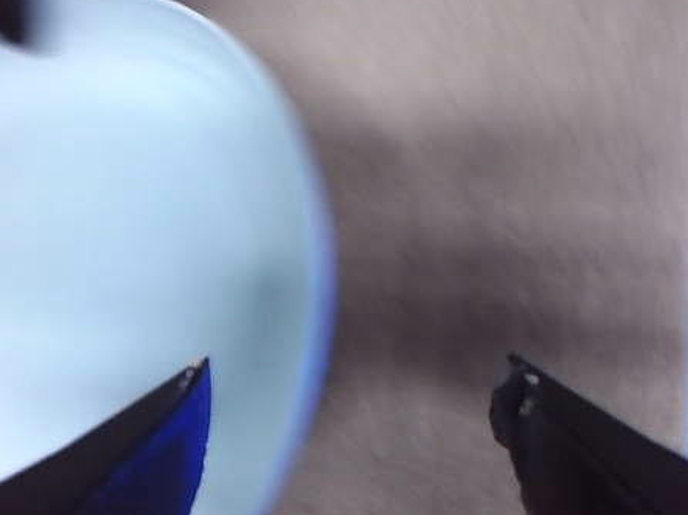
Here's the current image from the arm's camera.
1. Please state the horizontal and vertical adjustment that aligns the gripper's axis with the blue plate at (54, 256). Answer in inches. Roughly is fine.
left: 4 in and down: 1 in
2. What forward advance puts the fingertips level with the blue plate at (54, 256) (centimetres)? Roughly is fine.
12 cm
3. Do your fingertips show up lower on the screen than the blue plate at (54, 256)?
yes
